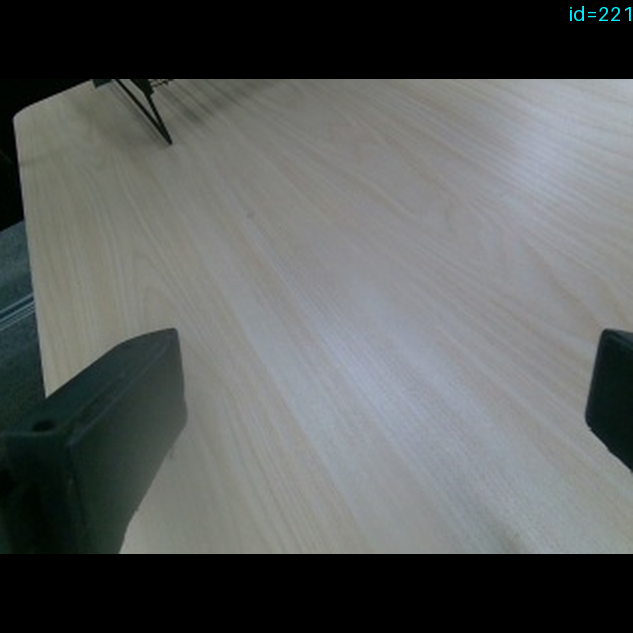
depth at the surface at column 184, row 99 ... 44 cm.
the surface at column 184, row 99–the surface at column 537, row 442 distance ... 44 cm.
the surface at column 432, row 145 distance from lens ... 30 cm.
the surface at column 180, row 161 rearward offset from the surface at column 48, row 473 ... 31 cm.
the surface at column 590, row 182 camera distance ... 24 cm.
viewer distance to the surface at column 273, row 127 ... 36 cm.
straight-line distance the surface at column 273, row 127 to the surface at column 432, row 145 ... 14 cm.
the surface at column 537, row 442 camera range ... 16 cm.
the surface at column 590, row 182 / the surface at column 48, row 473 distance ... 29 cm.
